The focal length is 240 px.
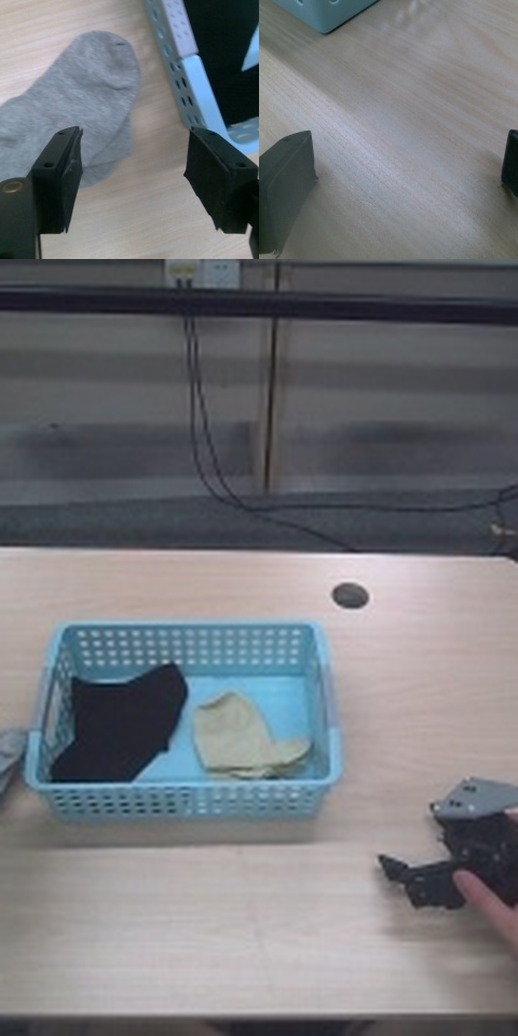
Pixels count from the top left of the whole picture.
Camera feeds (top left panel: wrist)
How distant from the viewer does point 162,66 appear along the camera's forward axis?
22.0cm

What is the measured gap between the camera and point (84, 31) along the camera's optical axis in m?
0.21

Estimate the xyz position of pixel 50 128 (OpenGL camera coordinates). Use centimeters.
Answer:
(-7.1, 0.0, -20.3)

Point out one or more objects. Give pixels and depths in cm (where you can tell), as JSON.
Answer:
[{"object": "black garment", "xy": [256, 76], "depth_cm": 21.7}, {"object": "light-blue basket", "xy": [196, 69], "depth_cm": 13.8}, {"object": "grey sock", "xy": [67, 124]}]

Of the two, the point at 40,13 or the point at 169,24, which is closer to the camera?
the point at 169,24

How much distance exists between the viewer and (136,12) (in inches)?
8.37

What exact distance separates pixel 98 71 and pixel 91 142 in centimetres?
6.2

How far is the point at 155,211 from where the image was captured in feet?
0.75

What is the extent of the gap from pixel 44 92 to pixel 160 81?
0.345 feet

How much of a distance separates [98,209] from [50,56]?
148 mm

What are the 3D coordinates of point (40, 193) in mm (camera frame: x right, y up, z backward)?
(-28, -20, -71)

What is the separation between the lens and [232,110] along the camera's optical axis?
0.671ft

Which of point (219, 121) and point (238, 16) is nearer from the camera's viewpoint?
point (219, 121)

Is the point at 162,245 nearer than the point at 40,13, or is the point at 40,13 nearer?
the point at 40,13

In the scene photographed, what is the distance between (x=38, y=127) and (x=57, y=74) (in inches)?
1.95

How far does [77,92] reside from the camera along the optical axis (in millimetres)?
205

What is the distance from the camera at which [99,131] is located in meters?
0.21

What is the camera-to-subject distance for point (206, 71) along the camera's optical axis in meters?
0.22
